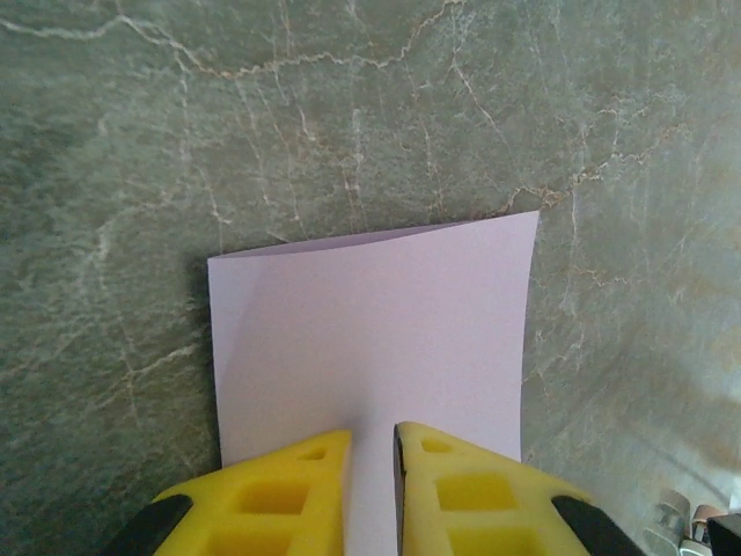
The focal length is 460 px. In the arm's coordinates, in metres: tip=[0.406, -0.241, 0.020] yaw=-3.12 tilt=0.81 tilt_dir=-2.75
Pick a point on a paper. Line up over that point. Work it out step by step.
Paper: at (364, 333)
Going straight down, the gripper lands at: (355, 439)
Error right in the picture ≈ 0.002 m
Error up in the picture ≈ 0.023 m
Picture right, in the arm's axes = (cos(yaw), sin(yaw)) = (cos(-3.12), sin(-3.12)) = (-1.000, -0.022)
Picture up, in the arm's axes = (-sin(yaw), cos(yaw)) = (0.022, -1.000)
Move = error right * picture right + error up * picture up = 0.002 * (-1.000, -0.022) + 0.023 * (0.022, -1.000) = (-0.001, -0.023) m
Target = tip + move = (0.406, -0.241) + (-0.001, -0.023) = (0.405, -0.264) m
Length of the move = sqrt((-0.001)^2 + (-0.023)^2) = 0.023 m
Lined up already (within 0.02 m)? 0.023 >= 0.02, so no
